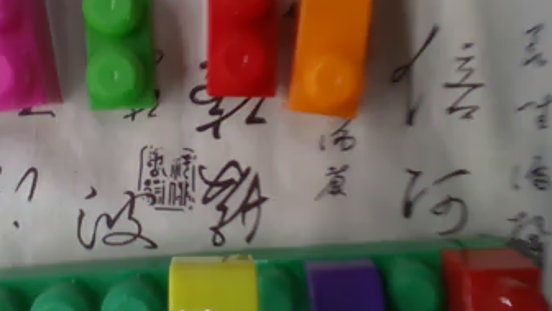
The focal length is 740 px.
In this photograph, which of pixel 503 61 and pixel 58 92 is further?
pixel 503 61

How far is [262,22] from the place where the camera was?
31.8cm

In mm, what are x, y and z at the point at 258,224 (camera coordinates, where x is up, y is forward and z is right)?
(-34, 364, -9)

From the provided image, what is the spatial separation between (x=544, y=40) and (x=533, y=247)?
102 millimetres

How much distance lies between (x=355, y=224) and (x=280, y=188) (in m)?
0.041

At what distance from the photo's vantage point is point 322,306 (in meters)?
0.322

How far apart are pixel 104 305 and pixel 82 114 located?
93 millimetres

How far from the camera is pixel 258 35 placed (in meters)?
0.314

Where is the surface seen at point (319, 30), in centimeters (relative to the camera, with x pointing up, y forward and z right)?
(5.5, 32.5, 1.9)

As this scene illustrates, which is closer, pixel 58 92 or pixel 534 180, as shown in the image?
pixel 58 92

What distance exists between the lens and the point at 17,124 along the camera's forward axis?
353 mm

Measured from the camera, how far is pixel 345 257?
0.343 meters

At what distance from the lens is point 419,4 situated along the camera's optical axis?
36.7 cm

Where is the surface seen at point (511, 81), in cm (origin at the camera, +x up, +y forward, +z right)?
(3.6, 37.2, 11.5)

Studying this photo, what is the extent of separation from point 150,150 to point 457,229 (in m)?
0.156

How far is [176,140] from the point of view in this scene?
0.360 m

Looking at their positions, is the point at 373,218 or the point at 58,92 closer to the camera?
the point at 58,92

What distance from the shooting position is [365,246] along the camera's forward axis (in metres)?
0.363

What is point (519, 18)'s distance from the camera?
1.217 feet

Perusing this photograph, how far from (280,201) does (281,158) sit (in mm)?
21

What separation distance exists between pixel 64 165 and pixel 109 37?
0.069m
